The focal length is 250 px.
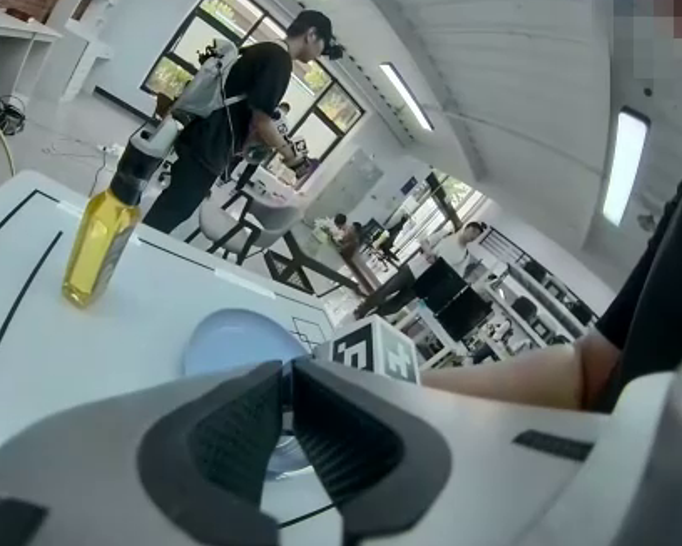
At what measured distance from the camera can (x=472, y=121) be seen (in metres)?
2.612

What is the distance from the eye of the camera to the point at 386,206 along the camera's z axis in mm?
4881

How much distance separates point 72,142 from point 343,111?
393.3 centimetres

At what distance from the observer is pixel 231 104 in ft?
2.467

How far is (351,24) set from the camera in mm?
2354

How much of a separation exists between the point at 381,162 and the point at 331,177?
101.0 centimetres

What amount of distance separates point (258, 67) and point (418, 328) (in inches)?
125.64

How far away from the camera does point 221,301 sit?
42.0cm

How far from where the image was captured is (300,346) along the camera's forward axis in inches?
18.45

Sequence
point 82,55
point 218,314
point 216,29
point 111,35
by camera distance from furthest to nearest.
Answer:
1. point 216,29
2. point 111,35
3. point 82,55
4. point 218,314

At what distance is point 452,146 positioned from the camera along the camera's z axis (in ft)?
12.281

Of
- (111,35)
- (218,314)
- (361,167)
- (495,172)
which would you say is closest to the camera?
(218,314)

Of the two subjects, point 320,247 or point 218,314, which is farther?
point 320,247

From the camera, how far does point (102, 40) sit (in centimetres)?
145.7

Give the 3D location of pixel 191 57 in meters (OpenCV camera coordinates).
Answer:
(-2.024, -3.114, 2.417)

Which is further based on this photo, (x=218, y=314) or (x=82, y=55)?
(x=82, y=55)

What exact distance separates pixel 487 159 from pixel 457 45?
193.6cm

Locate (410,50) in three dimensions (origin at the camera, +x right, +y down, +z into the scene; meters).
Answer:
(0.829, -2.207, 2.032)

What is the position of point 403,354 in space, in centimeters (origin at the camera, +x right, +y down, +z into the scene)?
(5.9, 7.6, 23.8)

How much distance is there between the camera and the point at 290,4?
229.6 cm

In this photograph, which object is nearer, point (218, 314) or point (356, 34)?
point (218, 314)

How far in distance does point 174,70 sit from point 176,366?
4.244m

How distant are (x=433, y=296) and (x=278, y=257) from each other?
1.634 m
